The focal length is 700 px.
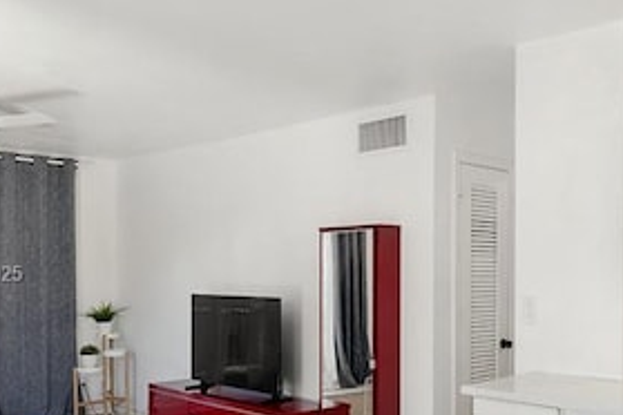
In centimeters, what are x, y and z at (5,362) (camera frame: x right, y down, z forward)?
(-254, 135, 653)

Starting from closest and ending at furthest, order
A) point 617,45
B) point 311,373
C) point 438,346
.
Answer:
1. point 617,45
2. point 438,346
3. point 311,373

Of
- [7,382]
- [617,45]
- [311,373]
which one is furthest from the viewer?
[7,382]

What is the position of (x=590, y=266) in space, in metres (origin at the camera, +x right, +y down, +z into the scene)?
(1.18, 0.25, 2.81)

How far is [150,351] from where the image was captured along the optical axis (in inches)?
267

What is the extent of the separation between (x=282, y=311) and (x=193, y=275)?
51.5 inches

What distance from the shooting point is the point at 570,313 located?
9.43ft

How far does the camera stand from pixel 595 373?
2.77m

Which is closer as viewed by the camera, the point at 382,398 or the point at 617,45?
the point at 617,45

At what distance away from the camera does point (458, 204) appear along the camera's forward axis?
4246mm

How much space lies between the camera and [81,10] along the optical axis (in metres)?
3.19

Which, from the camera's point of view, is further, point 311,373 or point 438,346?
point 311,373

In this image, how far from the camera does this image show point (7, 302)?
21.6ft

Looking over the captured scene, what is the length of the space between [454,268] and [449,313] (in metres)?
0.27

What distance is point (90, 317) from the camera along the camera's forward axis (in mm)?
7021

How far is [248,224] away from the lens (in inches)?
223

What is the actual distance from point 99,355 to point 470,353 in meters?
3.98

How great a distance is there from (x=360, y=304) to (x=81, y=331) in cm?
372

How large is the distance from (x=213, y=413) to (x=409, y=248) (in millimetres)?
1954

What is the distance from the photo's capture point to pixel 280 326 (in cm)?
500

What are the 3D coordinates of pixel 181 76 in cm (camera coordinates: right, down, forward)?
(-67, -70, 416)

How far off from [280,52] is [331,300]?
169 cm

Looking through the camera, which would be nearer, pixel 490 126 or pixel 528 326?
pixel 528 326
